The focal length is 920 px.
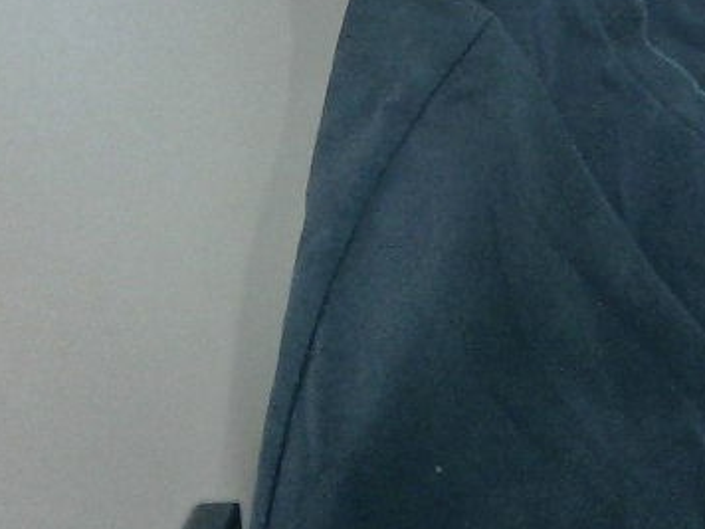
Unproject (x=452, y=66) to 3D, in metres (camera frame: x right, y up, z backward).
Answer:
(0.027, 0.054, -0.249)

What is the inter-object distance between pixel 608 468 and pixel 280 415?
8.2cm

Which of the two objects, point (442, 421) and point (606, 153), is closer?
point (442, 421)

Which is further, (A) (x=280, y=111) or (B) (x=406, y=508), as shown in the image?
(A) (x=280, y=111)

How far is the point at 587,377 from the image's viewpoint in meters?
0.235

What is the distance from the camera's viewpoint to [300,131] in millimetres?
264

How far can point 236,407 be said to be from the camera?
245mm

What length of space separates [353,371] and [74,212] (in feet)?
0.301

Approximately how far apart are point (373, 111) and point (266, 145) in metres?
0.036

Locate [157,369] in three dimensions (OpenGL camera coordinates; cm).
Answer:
(-5.0, -2.7, -24.7)

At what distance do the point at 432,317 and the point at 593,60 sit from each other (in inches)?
3.81

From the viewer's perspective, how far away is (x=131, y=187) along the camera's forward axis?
261 millimetres

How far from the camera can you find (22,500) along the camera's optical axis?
0.235 metres

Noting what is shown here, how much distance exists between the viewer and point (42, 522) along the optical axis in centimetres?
23.4

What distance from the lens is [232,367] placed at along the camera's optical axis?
24.7 centimetres

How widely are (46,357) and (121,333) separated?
19 millimetres

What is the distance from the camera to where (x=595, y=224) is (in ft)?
0.815

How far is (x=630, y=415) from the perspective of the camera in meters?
0.234

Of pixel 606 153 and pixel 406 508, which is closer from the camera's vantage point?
pixel 406 508

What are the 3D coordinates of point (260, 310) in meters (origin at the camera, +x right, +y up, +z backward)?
(-0.024, -0.012, -0.251)

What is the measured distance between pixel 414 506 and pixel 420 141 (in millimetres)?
92
